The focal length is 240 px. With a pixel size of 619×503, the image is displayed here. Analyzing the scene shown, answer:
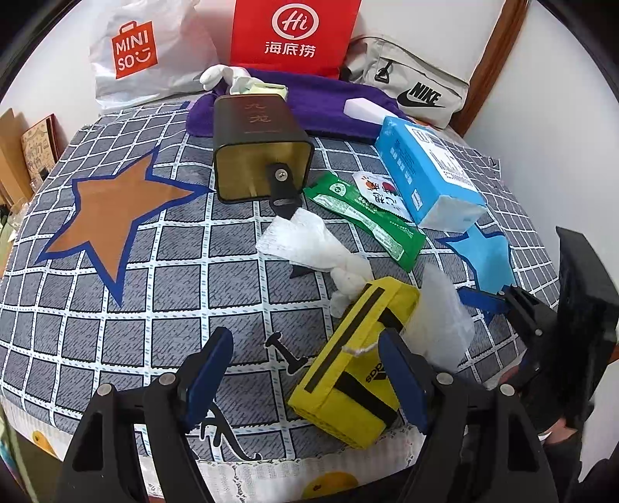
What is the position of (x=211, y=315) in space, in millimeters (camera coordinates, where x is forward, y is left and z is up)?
(149, 64, -31)

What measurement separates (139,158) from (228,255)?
7.35 inches

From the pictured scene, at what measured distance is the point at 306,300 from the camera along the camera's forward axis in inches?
6.63

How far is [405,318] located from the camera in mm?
144

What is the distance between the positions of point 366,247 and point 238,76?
323mm

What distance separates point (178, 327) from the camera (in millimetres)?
139

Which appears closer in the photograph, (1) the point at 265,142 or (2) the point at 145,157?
(1) the point at 265,142

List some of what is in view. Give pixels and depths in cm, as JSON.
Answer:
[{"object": "green packet", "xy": [363, 221], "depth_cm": 21.1}, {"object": "dark tin box", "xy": [259, 144], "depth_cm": 15.7}, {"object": "blue tissue pack", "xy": [429, 174], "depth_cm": 20.3}, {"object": "crumpled white cloth", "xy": [310, 243], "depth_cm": 17.5}, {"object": "small white snack packet", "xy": [382, 193], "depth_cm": 23.3}, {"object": "bed", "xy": [116, 309], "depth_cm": 13.2}]

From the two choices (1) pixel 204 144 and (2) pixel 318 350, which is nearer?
(2) pixel 318 350

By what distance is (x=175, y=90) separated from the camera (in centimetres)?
28.4

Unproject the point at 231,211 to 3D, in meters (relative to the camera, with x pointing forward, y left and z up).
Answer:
(0.196, 0.064, 0.050)

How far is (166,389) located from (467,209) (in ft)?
0.944

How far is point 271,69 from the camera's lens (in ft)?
1.119

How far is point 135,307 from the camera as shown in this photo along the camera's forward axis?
13.7 cm

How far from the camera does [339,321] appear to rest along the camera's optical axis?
16.6cm

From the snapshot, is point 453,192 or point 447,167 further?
point 447,167

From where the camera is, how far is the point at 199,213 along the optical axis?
186 mm

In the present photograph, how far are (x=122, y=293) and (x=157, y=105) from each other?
34.8 centimetres
